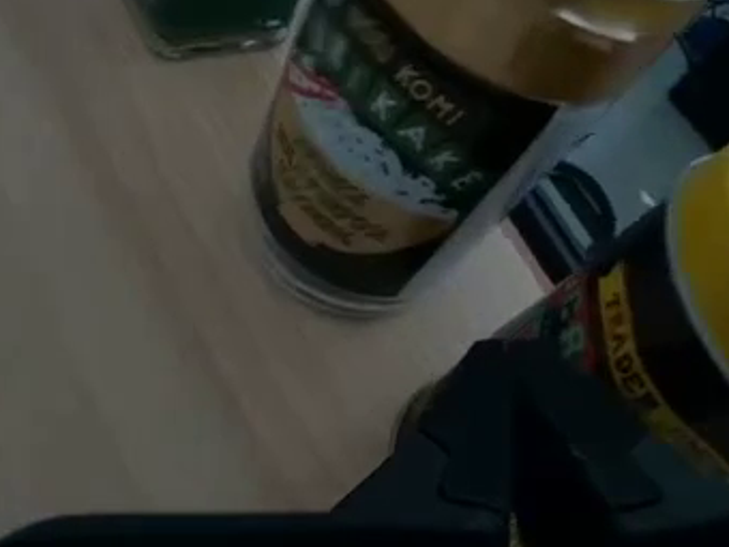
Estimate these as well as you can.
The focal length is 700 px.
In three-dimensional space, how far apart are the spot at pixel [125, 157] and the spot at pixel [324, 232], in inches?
Looks like 2.4 in.
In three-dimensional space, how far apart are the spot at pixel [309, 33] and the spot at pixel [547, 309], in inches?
Looks like 2.6 in.
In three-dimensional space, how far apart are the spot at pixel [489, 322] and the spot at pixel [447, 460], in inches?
Looks like 5.3 in.
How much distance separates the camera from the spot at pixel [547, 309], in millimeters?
Somewhere near 116 mm.
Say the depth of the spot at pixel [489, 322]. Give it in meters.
Depth: 0.198 m.
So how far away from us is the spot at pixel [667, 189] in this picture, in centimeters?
Around 173.0 cm.
